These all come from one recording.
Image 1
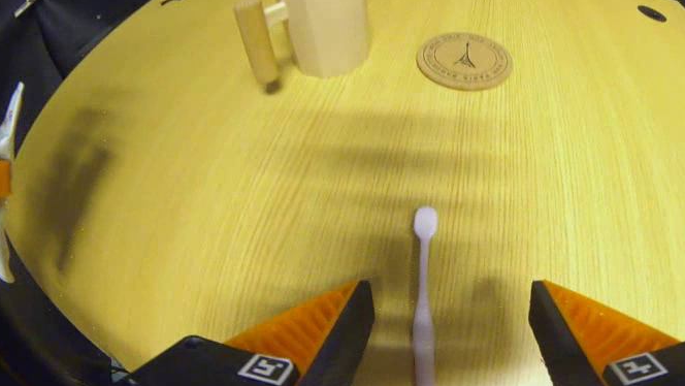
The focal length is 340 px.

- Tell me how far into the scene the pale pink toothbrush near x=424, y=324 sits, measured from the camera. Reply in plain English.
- Around 17.4cm.
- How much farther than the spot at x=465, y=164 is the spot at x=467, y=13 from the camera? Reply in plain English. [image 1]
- 9.4cm farther.
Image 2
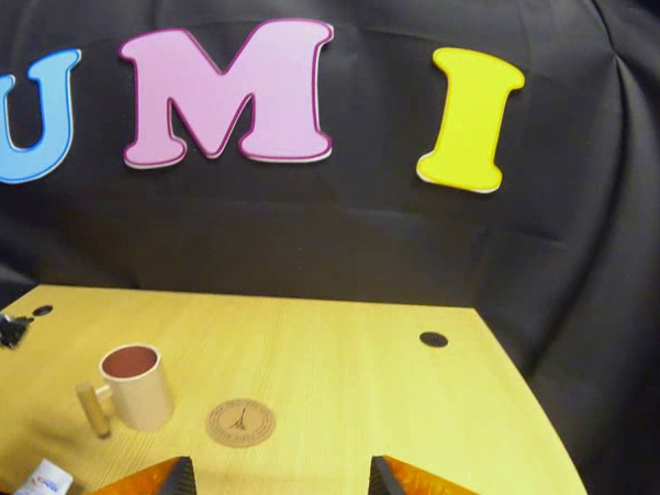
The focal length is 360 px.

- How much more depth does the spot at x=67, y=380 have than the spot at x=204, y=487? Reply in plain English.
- 12.8cm.
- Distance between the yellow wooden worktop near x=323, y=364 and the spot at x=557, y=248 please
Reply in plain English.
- About 59.8cm apart.
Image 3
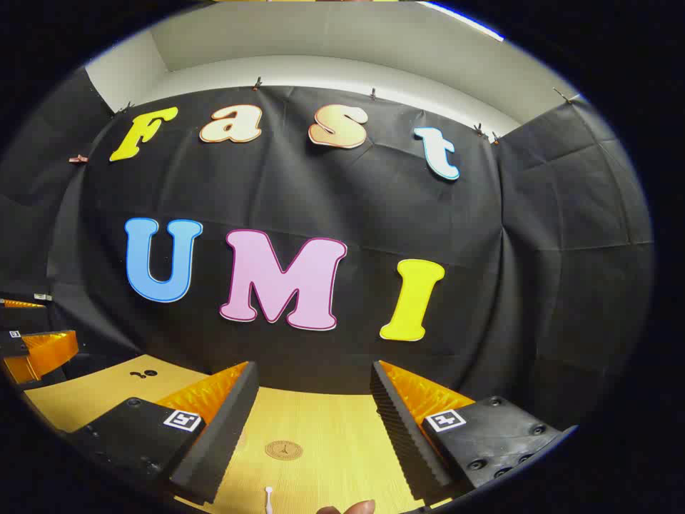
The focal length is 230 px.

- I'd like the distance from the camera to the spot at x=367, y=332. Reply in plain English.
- The camera is 69.3cm from the spot at x=367, y=332.
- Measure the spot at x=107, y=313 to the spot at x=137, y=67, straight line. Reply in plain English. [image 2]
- Looks like 56.4cm.
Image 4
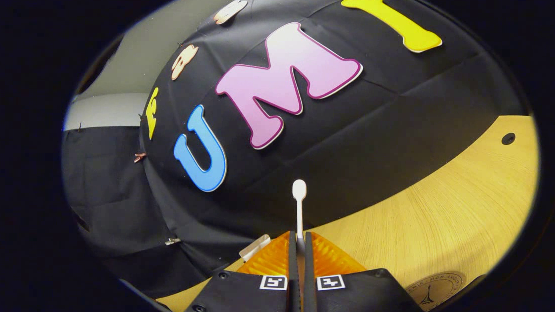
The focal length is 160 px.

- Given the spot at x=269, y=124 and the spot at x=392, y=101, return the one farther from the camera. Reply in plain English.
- The spot at x=269, y=124.
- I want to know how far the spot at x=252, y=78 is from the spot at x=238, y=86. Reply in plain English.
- It's about 5.2cm.
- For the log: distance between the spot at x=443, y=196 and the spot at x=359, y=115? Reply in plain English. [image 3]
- It comes to 47.7cm.
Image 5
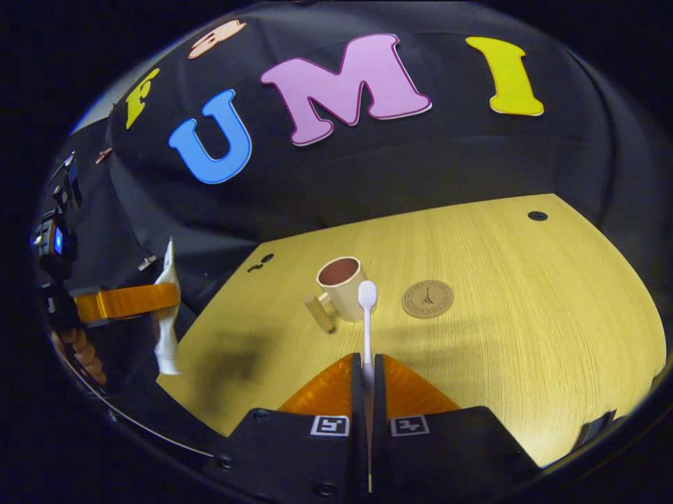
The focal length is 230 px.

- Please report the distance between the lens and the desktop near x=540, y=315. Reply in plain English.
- 22.2cm, roughly.
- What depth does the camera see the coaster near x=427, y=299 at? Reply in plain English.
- 36.1cm or so.
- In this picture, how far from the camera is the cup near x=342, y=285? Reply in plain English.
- Roughly 33.4cm.
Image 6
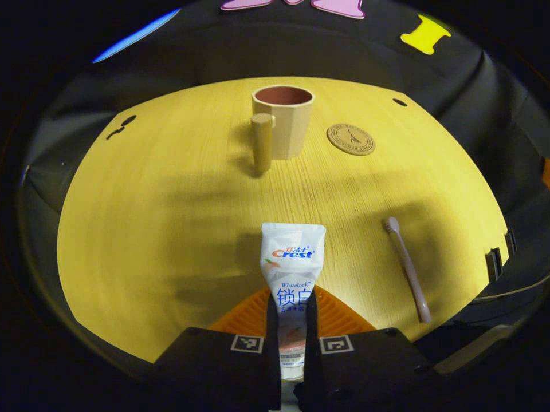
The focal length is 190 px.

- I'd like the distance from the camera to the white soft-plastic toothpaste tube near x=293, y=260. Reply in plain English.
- Around 12.4cm.
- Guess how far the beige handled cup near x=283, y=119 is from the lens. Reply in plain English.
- Approximately 20.0cm.
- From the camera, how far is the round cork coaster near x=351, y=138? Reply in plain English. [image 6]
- The round cork coaster near x=351, y=138 sits about 29.1cm away.
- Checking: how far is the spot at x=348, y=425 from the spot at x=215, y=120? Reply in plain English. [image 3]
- About 126.3cm apart.
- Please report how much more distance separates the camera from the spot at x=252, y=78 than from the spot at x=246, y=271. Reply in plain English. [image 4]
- My estimate is 32.4cm.
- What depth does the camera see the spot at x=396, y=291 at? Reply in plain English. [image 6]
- About 17.1cm from the camera.
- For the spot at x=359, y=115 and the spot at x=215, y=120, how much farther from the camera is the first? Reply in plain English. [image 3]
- My estimate is 13.5cm.
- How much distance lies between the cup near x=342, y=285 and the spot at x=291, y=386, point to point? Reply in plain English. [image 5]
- About 21.5cm apart.
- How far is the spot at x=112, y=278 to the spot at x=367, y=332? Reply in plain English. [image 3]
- ~93.1cm
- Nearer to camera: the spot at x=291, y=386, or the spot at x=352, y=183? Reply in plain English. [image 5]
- That would be the spot at x=291, y=386.
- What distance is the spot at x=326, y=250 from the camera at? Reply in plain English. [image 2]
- Its depth is about 67.2cm.
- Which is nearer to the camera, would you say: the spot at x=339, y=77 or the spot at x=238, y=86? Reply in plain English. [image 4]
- The spot at x=339, y=77, by the look of it.
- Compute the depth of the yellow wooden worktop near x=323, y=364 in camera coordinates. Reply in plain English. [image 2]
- Roughly 52.1cm from the viewpoint.
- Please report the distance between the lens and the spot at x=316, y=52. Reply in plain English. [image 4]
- I'd say 30.8cm.
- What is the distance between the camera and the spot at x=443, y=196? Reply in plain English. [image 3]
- Its depth is about 77.3cm.
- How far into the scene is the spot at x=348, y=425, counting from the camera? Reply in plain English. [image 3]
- Estimated at 51.5cm.
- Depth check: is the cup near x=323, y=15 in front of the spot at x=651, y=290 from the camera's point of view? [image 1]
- No
